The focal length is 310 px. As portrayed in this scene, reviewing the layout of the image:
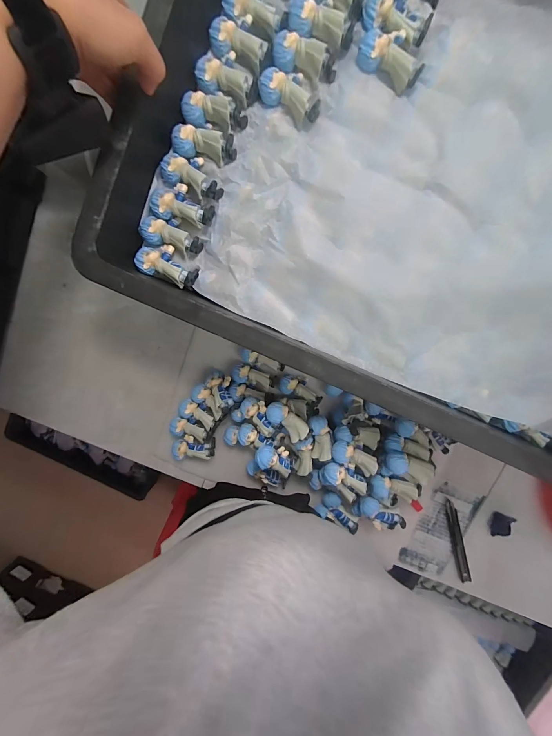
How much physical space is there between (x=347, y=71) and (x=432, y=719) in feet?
1.58

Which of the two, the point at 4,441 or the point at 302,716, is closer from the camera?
the point at 302,716

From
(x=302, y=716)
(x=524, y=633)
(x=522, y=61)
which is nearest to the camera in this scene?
(x=302, y=716)

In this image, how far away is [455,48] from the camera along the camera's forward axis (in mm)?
300

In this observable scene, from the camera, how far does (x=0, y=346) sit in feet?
1.48

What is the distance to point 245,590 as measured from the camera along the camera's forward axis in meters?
0.17

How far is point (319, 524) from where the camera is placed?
0.29 meters

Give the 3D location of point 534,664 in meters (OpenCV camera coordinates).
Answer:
(0.591, 0.678, 0.714)

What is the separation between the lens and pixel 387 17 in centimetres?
28.3

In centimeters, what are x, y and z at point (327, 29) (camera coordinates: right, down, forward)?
(4.7, -31.2, 28.8)

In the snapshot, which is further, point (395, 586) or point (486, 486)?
point (486, 486)

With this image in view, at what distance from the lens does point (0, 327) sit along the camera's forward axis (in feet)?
1.44

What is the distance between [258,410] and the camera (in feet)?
1.32

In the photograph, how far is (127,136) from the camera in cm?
26.6

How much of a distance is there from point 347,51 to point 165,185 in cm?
22.1

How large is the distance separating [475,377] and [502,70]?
0.971 ft

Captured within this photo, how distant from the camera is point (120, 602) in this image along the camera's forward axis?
15.8 centimetres

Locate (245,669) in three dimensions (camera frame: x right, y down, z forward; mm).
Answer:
(-14, 138, 142)

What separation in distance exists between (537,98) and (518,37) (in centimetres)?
5.6

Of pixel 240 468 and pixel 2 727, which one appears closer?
pixel 2 727

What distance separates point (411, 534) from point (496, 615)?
1.601ft

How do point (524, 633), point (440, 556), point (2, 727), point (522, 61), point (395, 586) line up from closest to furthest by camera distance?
point (2, 727) < point (395, 586) < point (522, 61) < point (440, 556) < point (524, 633)

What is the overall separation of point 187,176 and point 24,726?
368 millimetres
